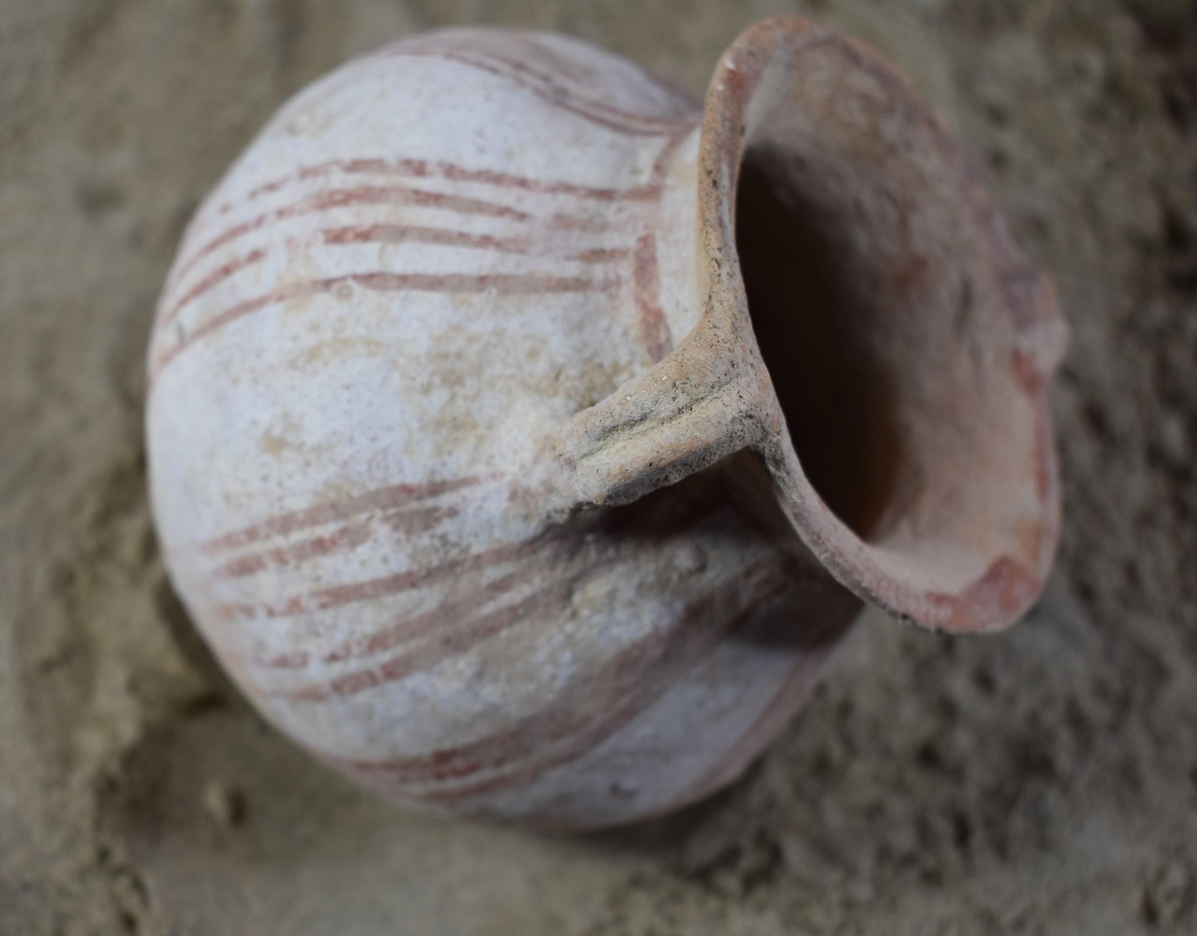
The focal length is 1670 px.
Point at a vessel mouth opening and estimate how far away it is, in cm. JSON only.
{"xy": [888, 325], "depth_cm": 35.1}
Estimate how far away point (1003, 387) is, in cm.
34.1
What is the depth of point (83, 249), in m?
0.41
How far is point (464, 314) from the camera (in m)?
0.28
